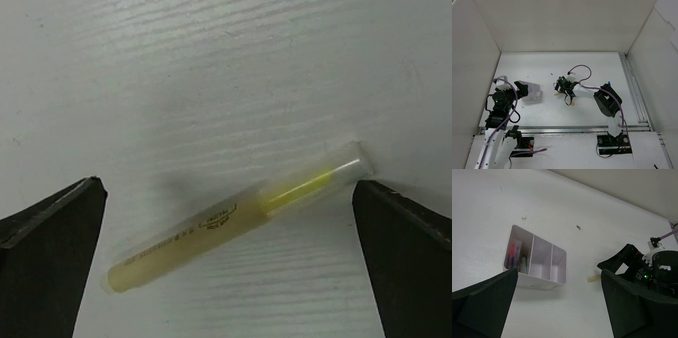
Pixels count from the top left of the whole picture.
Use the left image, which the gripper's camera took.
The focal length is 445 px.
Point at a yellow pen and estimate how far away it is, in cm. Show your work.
Pixel: (236, 214)
Edges: (226, 200), (243, 234)
Size in the image = √((243 - 226)² + (234 - 200)²) = 38 px
Real size ≈ 1.4 cm
Depth = focal length × real size / size in the image = 445 × 1.4 / 38 = 16.4 cm
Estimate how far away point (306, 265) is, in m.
0.160
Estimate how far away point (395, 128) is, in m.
0.143
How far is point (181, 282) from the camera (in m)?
0.179
